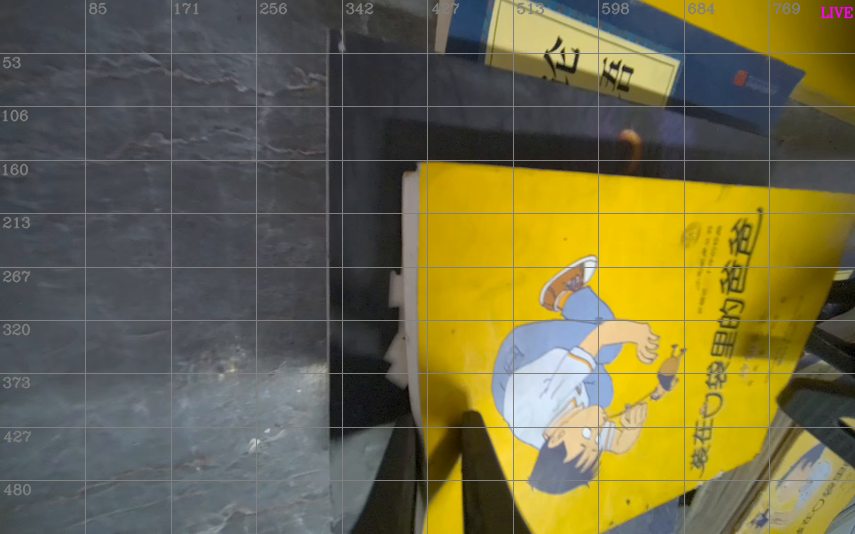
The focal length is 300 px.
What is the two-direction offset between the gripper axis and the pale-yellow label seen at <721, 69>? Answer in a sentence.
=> The end effector points straight at the pale-yellow label seen at <721, 69> after shifting 0.128 metres to the right and 0.100 metres up.
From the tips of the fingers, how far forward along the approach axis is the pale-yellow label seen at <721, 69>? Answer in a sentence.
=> The forward offset of the pale-yellow label seen at <721, 69> from the gripper's fingertips along the gripper's axis is 0.092 metres.
